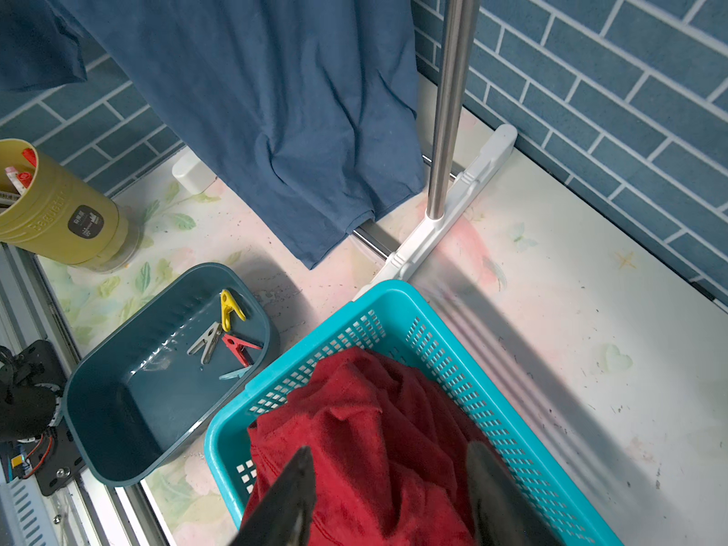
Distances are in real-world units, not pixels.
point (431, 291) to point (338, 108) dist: 0.284 meters
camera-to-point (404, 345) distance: 0.408 meters
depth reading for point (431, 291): 0.437 meters
